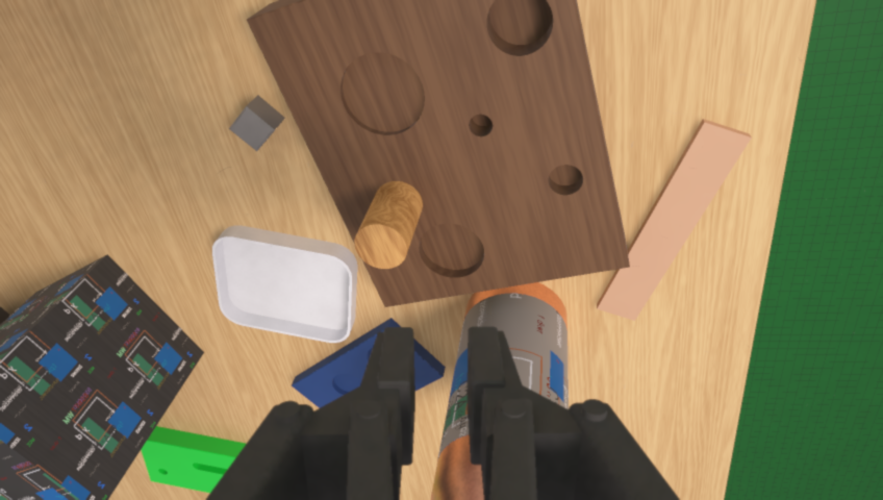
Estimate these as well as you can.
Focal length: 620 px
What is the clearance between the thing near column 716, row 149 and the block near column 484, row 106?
approximately 0.5 cm
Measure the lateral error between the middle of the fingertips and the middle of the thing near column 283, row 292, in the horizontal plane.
approximately 18.9 cm
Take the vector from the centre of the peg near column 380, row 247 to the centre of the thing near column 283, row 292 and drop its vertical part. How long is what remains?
approximately 11.6 cm
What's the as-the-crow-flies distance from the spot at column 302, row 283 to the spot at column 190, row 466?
approximately 23.1 cm
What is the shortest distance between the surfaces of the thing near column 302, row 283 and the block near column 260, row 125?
approximately 6.3 cm
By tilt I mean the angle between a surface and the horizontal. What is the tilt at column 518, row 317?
approximately 90 degrees
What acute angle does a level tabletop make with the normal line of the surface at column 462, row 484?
approximately 26 degrees
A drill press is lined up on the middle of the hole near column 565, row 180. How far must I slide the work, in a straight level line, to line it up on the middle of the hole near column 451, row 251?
approximately 7.2 cm
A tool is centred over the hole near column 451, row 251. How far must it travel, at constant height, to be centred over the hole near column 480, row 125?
approximately 7.4 cm
